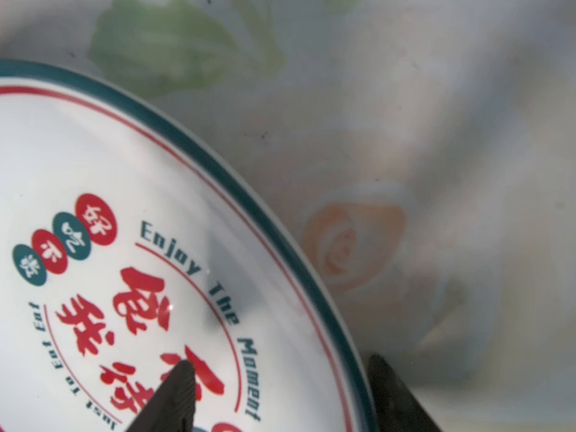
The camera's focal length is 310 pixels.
(1) The lettered plate at pixel (x=95, y=258) on the left side of the tool?
Solution: Yep
(2) The lettered plate at pixel (x=95, y=258) relative to the end effector axis, up/down, as seen from the wrist camera in centimeters? Count up as positive.
Solution: 1.6
(3) Tell me how far into the scene the lettered plate at pixel (x=95, y=258) sits, measured from the camera. (in centimeters)
Solution: 11.4
